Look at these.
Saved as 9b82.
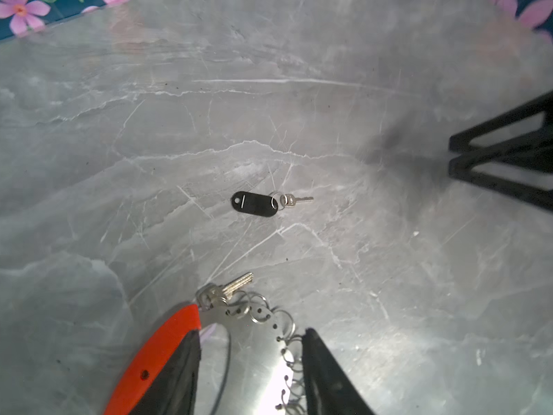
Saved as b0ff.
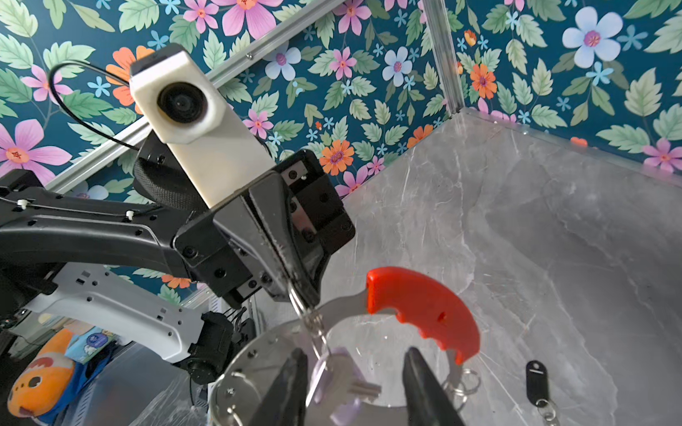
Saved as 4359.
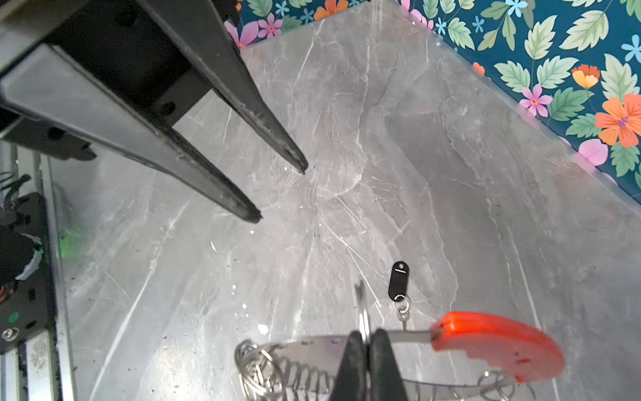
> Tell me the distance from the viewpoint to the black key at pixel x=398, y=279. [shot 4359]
Around 39.8 centimeters.
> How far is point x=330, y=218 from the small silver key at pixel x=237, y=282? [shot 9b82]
About 11.5 centimeters apart.
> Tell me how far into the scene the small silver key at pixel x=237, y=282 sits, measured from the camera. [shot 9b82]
Around 21.3 centimeters.
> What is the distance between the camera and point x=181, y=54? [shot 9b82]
Its depth is about 30.0 centimeters.
